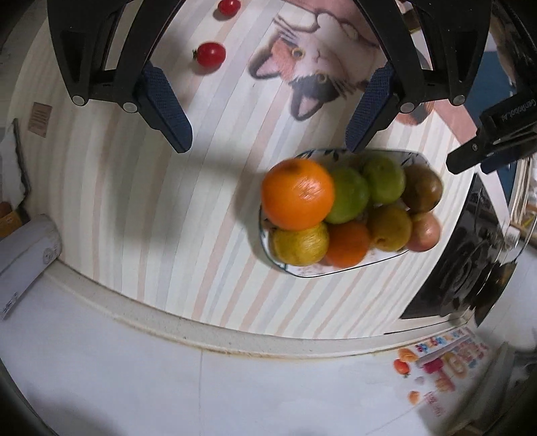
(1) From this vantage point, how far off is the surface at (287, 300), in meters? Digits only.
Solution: 0.294
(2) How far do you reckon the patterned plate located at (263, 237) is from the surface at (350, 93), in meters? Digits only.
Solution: 0.202
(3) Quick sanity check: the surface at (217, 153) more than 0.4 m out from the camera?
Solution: no
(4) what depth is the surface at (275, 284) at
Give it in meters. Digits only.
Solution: 0.279
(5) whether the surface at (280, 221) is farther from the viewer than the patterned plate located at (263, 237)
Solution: no
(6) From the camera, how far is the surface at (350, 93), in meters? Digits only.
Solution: 0.212
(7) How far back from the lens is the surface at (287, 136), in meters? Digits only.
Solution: 0.219
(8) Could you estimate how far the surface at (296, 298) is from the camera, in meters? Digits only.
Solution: 0.295
